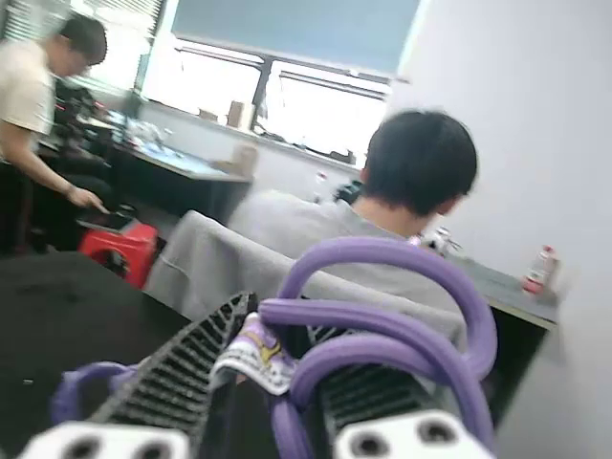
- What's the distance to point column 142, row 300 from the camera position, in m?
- 0.719 m.
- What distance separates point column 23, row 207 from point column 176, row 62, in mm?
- 1915 mm.
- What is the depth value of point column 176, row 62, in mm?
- 3411 mm.
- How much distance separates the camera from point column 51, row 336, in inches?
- 22.0 in.
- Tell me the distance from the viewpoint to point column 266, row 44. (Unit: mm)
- 2956 mm.
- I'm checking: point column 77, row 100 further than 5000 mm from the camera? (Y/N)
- N.
